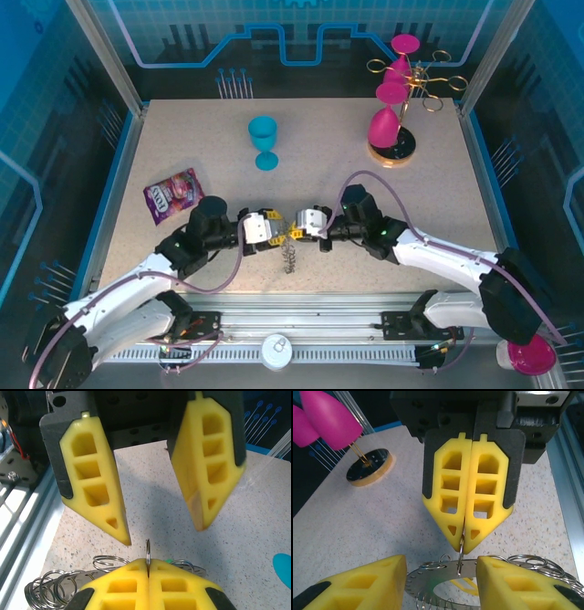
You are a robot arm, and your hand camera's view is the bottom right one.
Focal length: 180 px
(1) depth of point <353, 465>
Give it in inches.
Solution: 22.8 in, roughly.
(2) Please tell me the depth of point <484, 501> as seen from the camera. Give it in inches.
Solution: Around 3.7 in.
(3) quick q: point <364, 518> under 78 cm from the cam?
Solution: Yes
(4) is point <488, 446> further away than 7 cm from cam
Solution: Yes
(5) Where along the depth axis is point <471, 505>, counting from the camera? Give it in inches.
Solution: About 3.7 in.
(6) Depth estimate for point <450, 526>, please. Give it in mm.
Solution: Depth: 101 mm.
